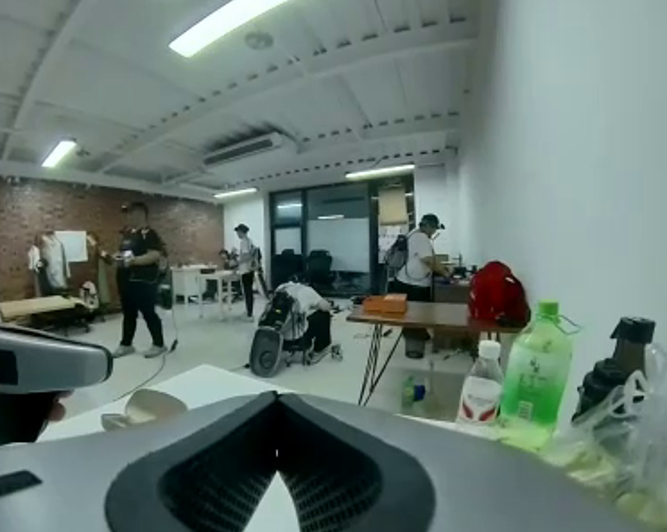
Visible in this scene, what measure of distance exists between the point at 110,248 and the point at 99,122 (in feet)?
7.396

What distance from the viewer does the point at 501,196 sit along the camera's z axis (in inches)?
73.56

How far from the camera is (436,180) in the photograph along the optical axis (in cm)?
450.4

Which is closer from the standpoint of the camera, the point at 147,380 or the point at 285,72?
the point at 147,380

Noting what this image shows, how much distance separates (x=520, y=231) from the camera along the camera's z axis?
1.488 meters

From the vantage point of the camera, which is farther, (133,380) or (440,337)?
(440,337)

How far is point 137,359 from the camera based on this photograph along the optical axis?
2.243 meters

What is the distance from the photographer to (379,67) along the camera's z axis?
2332 mm

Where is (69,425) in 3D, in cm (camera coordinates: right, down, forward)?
(-54.5, 35.5, 36.0)

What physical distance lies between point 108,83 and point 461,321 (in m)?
3.536

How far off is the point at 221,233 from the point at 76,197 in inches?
108.31

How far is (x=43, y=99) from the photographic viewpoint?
1.547m

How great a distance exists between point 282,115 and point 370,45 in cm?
156.3

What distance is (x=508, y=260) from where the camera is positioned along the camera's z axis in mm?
1765

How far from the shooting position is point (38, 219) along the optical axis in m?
2.587

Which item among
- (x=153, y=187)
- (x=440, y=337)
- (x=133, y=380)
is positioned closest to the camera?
(x=133, y=380)

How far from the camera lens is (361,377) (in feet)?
7.456

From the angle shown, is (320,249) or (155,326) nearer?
(155,326)

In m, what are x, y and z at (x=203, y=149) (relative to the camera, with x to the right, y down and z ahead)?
(-2.039, -1.910, 3.838)

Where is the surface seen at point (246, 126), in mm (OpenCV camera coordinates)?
(-1123, -1918, 3311)

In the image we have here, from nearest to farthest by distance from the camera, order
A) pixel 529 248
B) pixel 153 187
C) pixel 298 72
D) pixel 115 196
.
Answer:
pixel 529 248
pixel 298 72
pixel 115 196
pixel 153 187

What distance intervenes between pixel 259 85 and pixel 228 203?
3.030m

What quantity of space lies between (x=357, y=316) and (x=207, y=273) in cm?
348.8
